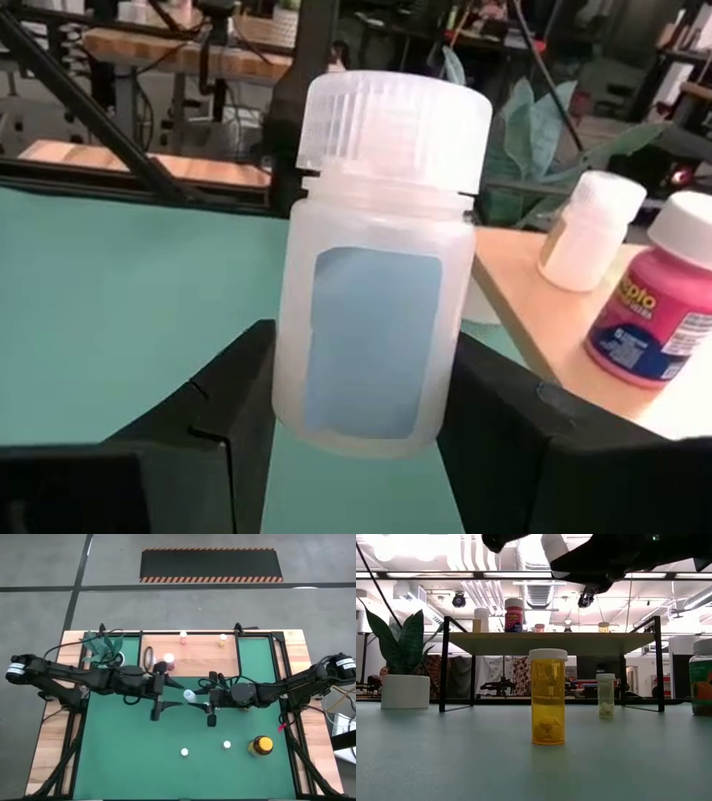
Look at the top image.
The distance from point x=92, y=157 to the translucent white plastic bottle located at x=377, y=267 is 66.2 cm.
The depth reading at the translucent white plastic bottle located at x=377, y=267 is 7.7 cm.
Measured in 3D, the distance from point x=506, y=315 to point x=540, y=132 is 26.0 cm.
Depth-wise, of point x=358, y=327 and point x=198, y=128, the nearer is point x=358, y=327.
